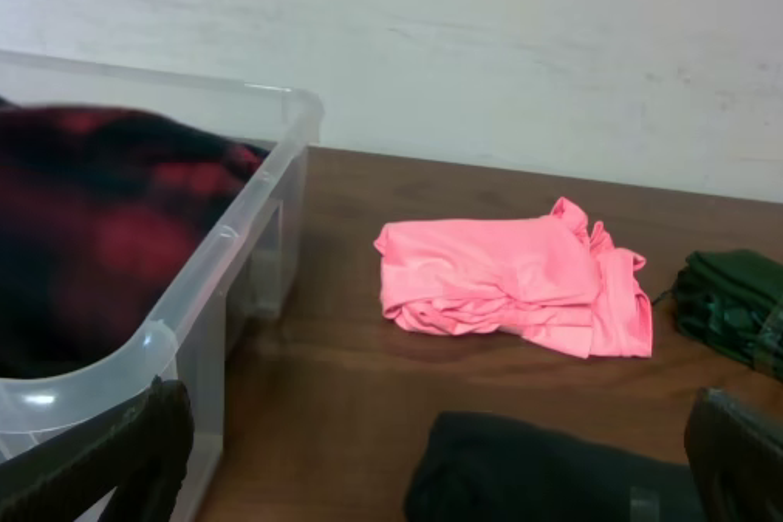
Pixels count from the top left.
(1) fingers to the dark cloth at pixel (506, 470) how far
Answer in a sentence.
Solution: Distance from the claw tips to the dark cloth at pixel (506, 470) is estimated at 0.174 metres.
